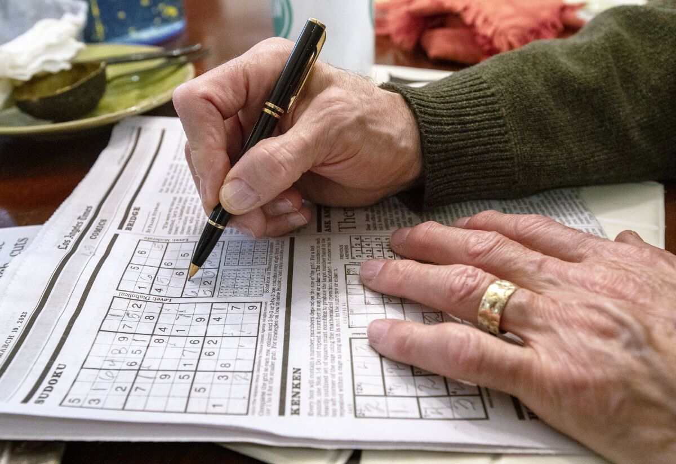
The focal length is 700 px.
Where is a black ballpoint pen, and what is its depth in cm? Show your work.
Position in the image: (267, 123)
Endpoints: (190, 275), (320, 23)
Size in pixels = √((320 - 190)² + (275 - 23)²) = 284 px
True size ≈ 13.2 cm
Depth = focal length × true size / size in pixels = 700 × 13.2 / 284 = 32.5 cm
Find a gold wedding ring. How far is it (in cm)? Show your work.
Position in the image: (494, 305)
Endpoints: (485, 328), (503, 280)
Size in pixels = √((503 - 485)² + (328 - 280)²) = 51 px
True size ≈ 2.1 cm
Depth = focal length × true size / size in pixels = 700 × 2.1 / 51 = 28.8 cm
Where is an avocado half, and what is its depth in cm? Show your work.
Position in the image: (63, 92)
Endpoints: (17, 105), (105, 80)
Size in pixels = √((105 - 17)² + (105 - 80)²) = 91 px
True size ≈ 5.7 cm
Depth = focal length × true size / size in pixels = 700 × 5.7 / 91 = 43.8 cm
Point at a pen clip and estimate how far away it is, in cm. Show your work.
Position in the image: (308, 66)
Endpoints: (288, 111), (322, 24)
Size in pixels = √((322 - 288)² + (111 - 24)²) = 93 px
True size ≈ 4.4 cm
Depth = focal length × true size / size in pixels = 700 × 4.4 / 93 = 33.1 cm
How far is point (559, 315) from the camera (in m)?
0.280
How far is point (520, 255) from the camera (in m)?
0.306
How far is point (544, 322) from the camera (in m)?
0.280
